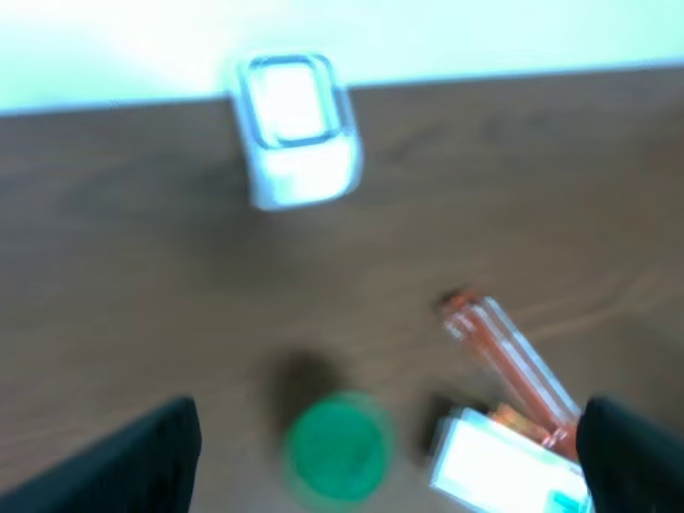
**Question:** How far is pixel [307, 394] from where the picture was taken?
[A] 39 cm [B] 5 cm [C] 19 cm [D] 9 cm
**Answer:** A

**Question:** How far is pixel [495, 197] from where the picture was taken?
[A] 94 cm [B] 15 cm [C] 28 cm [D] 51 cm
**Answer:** D

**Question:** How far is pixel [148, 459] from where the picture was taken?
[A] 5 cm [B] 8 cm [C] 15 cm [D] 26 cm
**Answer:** B

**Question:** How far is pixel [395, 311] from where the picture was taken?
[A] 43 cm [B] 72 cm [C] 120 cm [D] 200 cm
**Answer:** A

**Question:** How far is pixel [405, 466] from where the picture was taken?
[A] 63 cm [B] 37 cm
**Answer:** B

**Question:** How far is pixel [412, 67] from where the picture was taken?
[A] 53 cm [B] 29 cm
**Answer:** A

